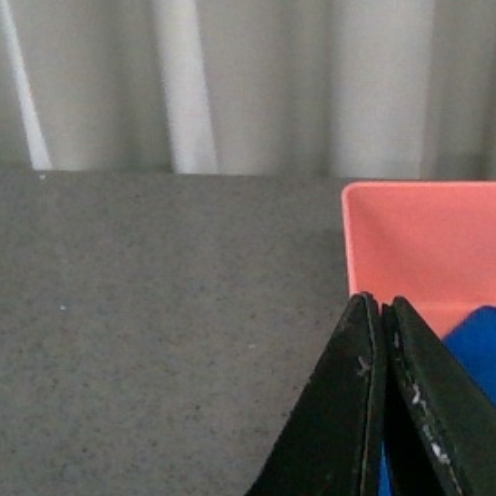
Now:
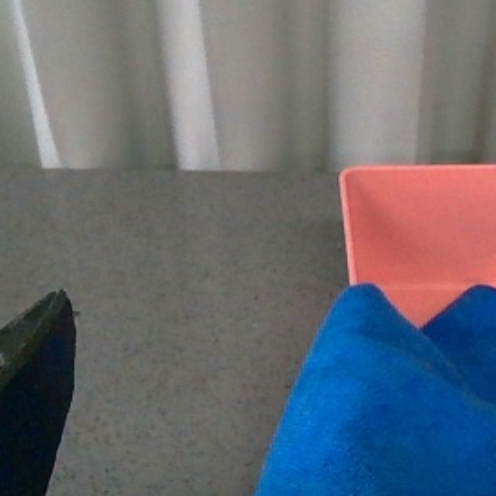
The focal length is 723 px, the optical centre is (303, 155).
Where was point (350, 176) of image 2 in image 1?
[352, 192]
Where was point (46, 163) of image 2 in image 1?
[36, 165]
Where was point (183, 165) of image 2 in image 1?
[180, 168]
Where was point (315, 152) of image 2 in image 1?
[316, 155]
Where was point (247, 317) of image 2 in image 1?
[243, 337]
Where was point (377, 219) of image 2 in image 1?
[380, 237]
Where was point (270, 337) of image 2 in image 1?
[267, 360]
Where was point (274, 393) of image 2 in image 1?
[270, 423]
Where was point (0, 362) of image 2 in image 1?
on the gripper
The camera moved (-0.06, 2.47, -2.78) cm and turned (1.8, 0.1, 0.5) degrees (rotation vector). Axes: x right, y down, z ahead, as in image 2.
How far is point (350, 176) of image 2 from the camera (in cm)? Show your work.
Match in image 1: (352, 192)
Lens distortion: small
Corrected for the turn = (352, 192) rotated by (-1.8, -0.1, -0.5) degrees = (351, 214)
Shift in y = 214 - 176 = 38 px
Pixels from centre = 214 - 155 = 59 px
Depth = (focal length * move down - pixels from centre * move ahead) / shift = (723 * 2.47 - 59 * (-2.78)) / 38 = (1785.81 - (-164.02)) / 38 = 1949.83 / 38 = 51.3 cm
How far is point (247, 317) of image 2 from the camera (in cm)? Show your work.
Match in image 1: (243, 337)
Lens distortion: small
Corrected for the turn = (243, 337) rotated by (-1.8, -0.1, -0.5) degrees = (243, 362)
Shift in y = 362 - 317 = 45 px
Pixels from centre = 362 - 155 = 207 px
Depth = (focal length * move down - pixels from centre * move ahead) / shift = (723 * 2.47 - 207 * (-2.78)) / 45 = (1785.81 - (-575.46)) / 45 = 2361.27 / 45 = 52.5 cm
